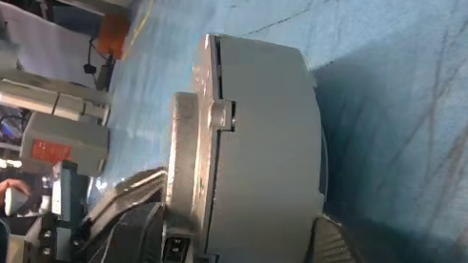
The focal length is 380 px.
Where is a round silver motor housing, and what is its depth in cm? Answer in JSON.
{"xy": [245, 199], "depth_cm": 8.9}
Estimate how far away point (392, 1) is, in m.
0.106
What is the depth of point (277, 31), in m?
0.171
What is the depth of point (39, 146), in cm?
76.8
